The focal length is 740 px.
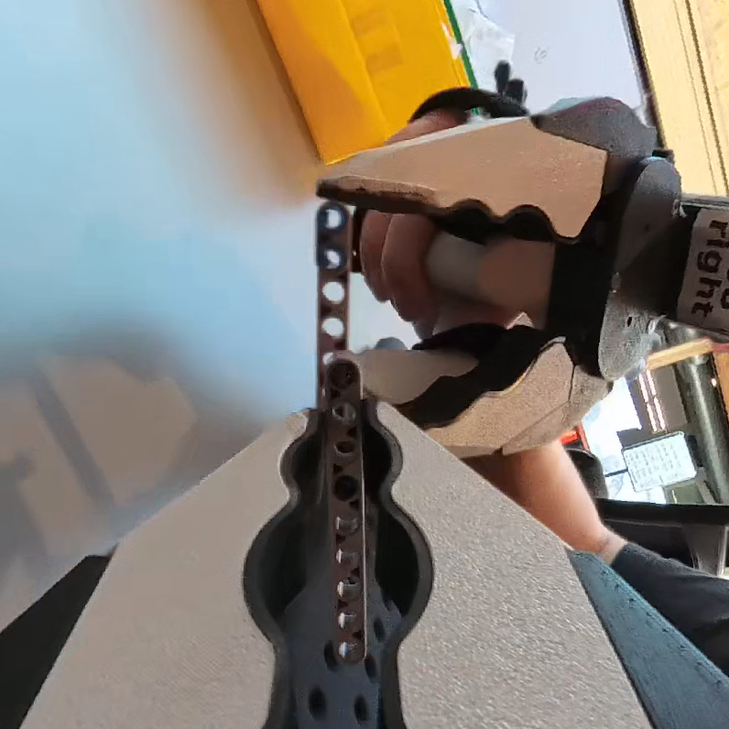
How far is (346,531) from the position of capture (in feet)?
0.51

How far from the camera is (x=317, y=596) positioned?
0.768ft

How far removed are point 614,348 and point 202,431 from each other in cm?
14.3

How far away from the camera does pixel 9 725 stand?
0.222 feet

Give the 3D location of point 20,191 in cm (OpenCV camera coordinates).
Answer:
(-9.0, -4.3, 20.0)

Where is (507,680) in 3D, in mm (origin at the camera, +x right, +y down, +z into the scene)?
(15, 34, 73)

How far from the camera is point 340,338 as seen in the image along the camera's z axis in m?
0.17

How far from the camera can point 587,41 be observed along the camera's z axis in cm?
378.6

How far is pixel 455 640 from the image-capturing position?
79 millimetres

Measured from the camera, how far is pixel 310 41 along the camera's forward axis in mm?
504

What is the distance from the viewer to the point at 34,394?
0.17m

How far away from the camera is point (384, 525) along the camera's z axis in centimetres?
10.3

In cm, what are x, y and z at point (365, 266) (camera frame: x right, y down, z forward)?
(0.0, -3.4, 28.4)
